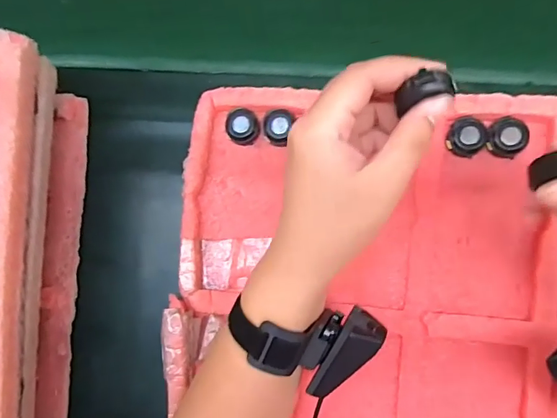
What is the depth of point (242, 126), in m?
0.364
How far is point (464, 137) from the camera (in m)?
0.337
